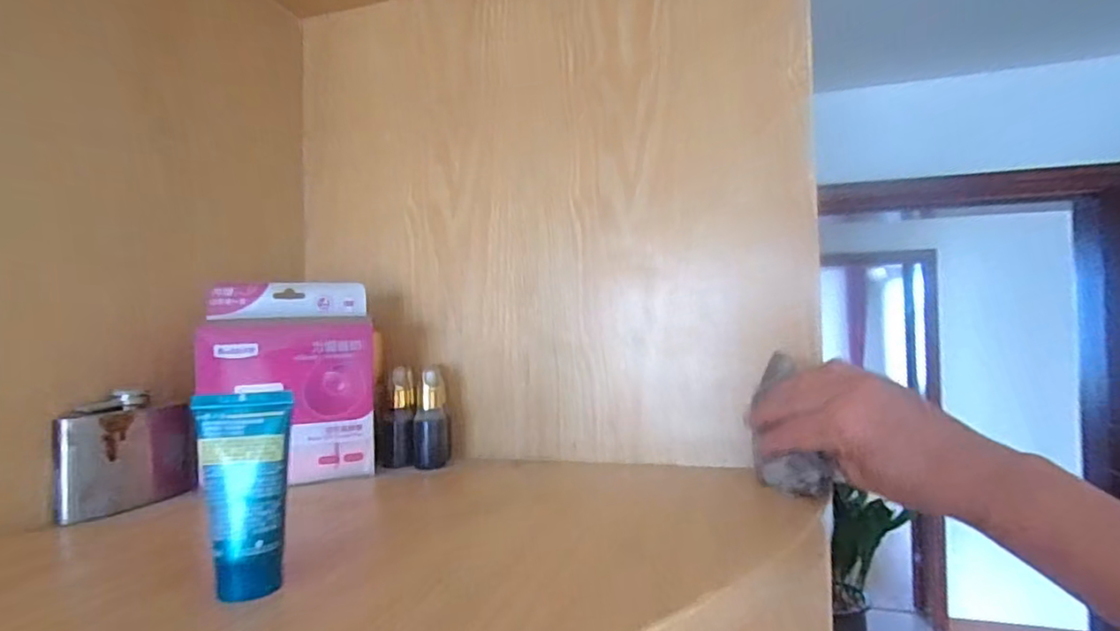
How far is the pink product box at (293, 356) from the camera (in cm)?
48.9
